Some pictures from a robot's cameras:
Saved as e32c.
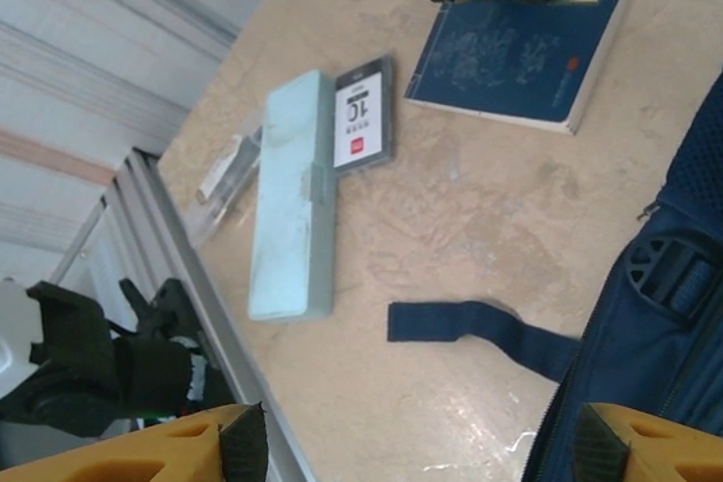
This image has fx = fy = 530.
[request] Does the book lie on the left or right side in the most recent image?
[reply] right
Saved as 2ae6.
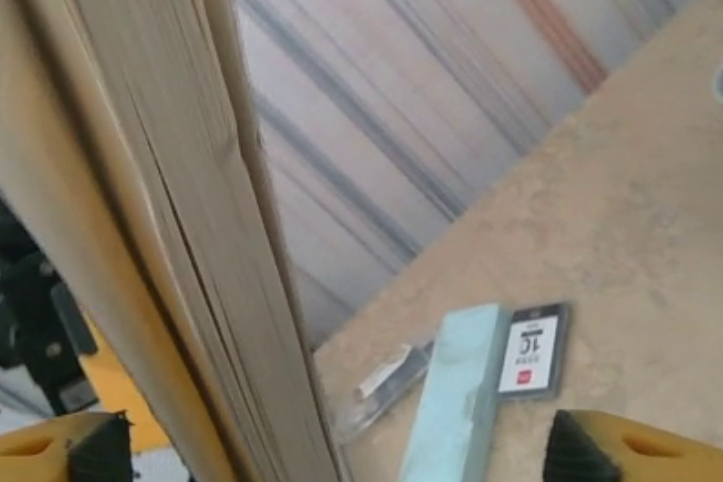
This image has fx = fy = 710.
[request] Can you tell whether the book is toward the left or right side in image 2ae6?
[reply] left
